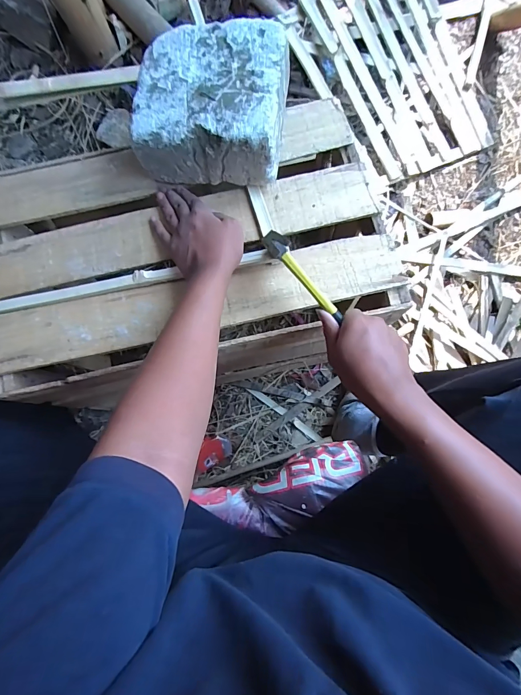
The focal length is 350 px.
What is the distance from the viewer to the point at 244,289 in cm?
49.7

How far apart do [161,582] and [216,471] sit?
543 mm

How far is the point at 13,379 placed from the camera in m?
0.491

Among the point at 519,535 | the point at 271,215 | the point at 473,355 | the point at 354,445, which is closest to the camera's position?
the point at 519,535

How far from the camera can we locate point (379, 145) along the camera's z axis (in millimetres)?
865

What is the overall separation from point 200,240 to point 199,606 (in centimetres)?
39.8

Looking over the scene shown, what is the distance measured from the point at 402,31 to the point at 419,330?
2.457ft

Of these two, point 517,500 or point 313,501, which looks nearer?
point 517,500

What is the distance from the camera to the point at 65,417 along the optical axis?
0.626 meters

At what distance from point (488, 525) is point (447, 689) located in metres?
0.148

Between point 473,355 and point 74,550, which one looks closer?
point 74,550

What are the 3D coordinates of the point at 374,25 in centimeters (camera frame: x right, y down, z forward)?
(28.2, -79.2, 86.2)

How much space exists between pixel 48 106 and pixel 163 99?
0.672 m

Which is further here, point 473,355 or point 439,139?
point 439,139

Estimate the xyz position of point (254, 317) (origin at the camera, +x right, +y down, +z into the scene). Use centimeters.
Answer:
(-0.8, -4.2, 48.5)

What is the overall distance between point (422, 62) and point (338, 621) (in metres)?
1.161

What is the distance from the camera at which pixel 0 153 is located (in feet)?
2.908

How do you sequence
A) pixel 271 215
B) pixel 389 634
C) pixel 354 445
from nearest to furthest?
pixel 389 634 < pixel 271 215 < pixel 354 445

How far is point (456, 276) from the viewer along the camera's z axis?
0.862 m

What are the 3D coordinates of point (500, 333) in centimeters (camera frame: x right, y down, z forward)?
(53.9, -3.1, 78.5)

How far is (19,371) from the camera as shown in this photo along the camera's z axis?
0.491m

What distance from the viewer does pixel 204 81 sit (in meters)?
0.455

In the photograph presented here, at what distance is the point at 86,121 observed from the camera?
896mm
